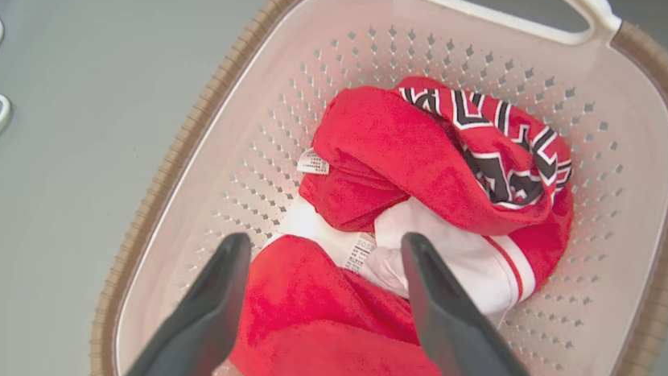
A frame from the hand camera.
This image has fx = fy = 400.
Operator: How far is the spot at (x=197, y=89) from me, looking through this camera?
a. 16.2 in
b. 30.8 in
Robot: a.
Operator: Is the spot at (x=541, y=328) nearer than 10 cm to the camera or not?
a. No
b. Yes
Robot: a.
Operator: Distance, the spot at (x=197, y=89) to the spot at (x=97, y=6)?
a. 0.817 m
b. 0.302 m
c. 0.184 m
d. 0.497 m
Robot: c.
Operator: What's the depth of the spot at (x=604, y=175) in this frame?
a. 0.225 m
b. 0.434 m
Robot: a.
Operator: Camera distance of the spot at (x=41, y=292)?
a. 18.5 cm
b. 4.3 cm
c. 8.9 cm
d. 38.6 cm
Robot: d.
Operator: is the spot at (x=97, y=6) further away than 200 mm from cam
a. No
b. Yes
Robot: b.
